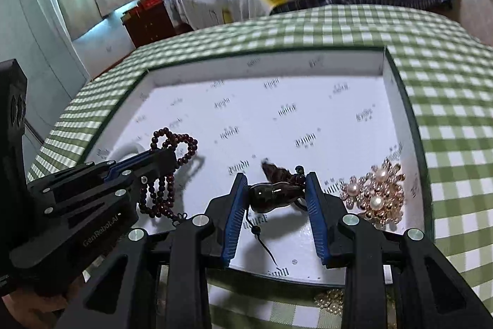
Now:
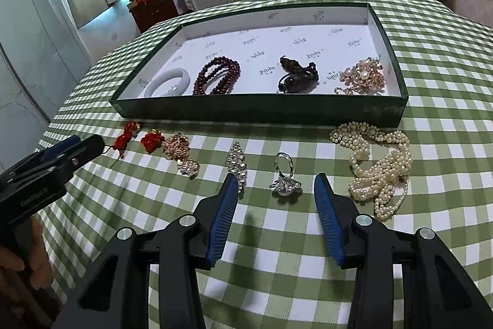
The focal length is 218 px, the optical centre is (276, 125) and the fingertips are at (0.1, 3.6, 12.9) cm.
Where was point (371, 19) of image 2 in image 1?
[387, 69]
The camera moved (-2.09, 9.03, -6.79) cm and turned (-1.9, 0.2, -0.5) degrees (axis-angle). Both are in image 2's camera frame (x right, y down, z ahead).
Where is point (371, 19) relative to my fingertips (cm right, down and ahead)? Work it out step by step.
Same point in image 1: (387, 69)
Lens distortion: too large to triangulate
Depth ≈ 25.3 cm
Right of the camera ≈ 12.9 cm
Down from the camera ≈ -14.4 cm
Offset = (right, down, depth) − fingertips = (12.9, -14.4, 25.3) − (0.1, 3.6, 12.9) = (12.8, -18.0, 12.4) cm
Would closing now pinch that exact spot? no
